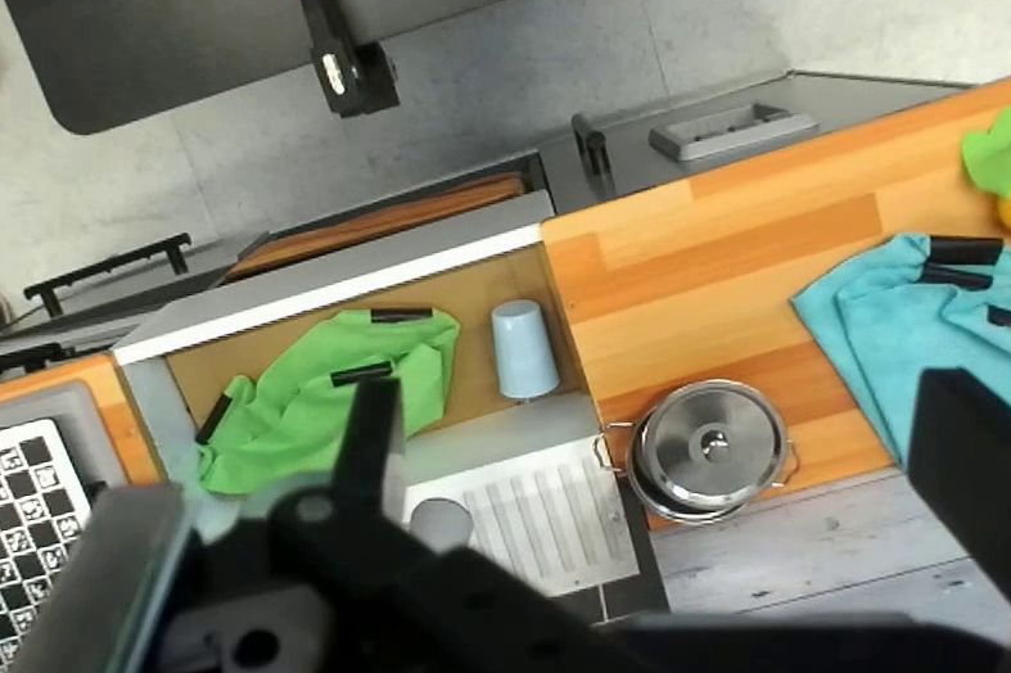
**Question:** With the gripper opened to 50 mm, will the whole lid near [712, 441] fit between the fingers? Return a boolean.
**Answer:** False

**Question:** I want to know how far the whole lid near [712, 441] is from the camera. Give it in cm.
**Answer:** 65 cm.

